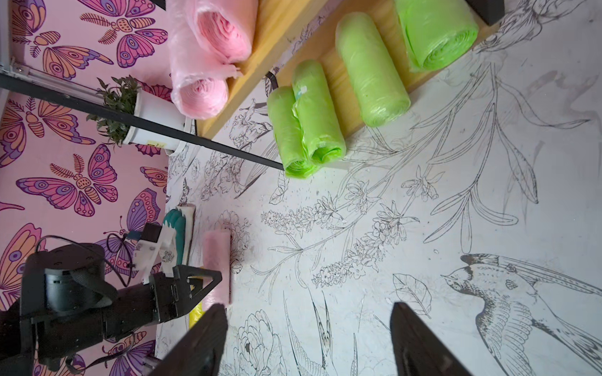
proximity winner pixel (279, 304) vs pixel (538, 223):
pixel (538, 223)
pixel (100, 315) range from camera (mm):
319
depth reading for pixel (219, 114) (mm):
241
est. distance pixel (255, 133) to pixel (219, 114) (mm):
267
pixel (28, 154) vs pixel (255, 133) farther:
pixel (28, 154)
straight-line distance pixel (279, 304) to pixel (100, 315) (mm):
235
